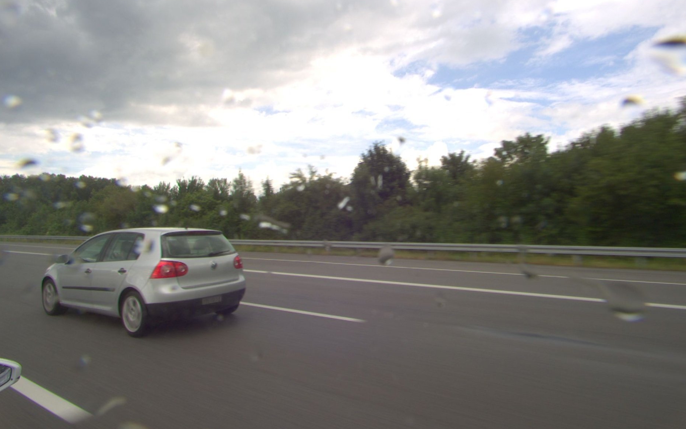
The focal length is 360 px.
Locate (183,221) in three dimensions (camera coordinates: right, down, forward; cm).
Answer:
(-1864, 79, 4243)

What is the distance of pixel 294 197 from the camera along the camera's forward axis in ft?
111

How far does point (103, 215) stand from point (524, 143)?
60029 mm

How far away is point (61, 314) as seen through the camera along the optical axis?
20.4 ft

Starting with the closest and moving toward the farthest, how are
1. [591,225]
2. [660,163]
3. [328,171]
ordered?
[660,163] < [591,225] < [328,171]

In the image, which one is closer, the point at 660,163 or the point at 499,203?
the point at 660,163

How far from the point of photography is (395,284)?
9.53 metres

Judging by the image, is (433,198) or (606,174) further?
(433,198)

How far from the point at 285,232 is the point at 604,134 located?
24.8m

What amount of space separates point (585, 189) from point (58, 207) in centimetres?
9488

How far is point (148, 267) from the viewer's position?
490 centimetres

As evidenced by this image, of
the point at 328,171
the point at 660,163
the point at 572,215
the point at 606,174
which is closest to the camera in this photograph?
the point at 660,163

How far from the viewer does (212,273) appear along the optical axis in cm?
438

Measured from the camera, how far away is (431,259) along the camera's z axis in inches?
692

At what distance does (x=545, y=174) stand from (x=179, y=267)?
25.1m

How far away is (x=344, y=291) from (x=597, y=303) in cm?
515

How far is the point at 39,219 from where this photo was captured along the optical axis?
65.2m

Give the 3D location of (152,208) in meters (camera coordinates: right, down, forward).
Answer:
(-25.16, -0.75, 47.91)

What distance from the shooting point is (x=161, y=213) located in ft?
158

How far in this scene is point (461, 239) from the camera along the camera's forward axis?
82.6 ft

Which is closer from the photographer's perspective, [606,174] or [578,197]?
[606,174]

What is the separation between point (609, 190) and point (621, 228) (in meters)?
3.34

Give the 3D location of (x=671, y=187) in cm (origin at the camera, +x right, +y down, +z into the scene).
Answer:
(1669, -131, 1848)
